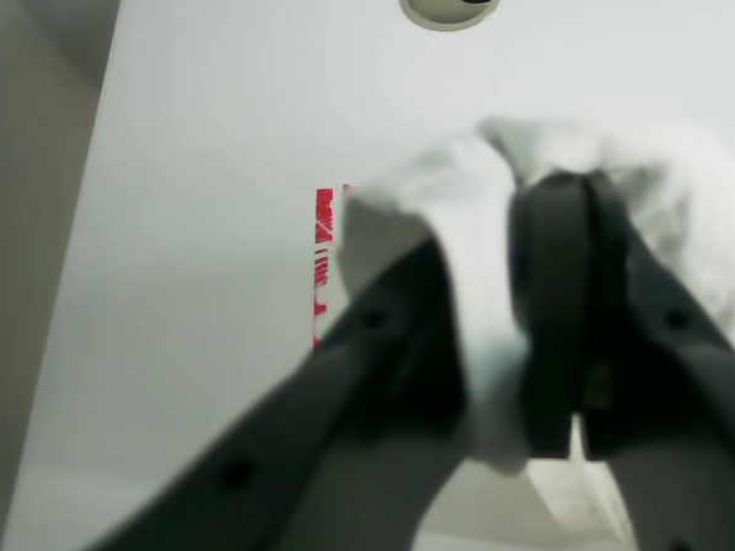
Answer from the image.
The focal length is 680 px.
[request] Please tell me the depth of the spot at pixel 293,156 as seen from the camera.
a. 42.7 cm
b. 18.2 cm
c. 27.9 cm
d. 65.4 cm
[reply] a
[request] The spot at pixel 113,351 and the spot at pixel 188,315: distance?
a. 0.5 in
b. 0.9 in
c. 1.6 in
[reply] c
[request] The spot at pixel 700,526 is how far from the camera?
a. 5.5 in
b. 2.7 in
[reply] b
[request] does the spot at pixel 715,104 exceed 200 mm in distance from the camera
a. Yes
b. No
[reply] a
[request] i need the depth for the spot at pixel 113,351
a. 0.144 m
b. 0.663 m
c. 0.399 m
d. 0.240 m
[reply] c
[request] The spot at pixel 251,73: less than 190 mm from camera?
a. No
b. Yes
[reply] a
